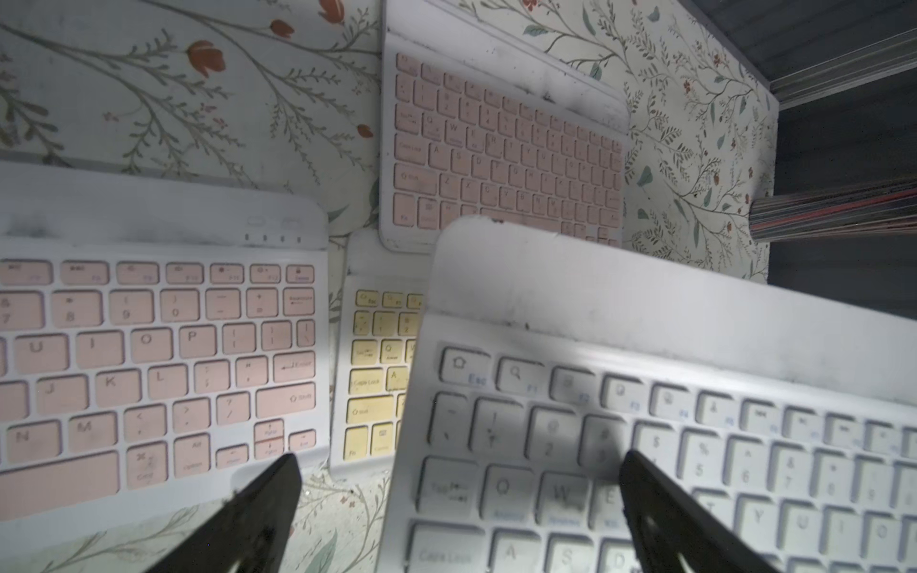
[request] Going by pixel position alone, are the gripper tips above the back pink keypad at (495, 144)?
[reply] no
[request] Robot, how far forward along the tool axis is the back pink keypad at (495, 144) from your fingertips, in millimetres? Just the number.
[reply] 202
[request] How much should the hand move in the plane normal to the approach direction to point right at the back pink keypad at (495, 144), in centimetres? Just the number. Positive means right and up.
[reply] (2.9, 6.8)
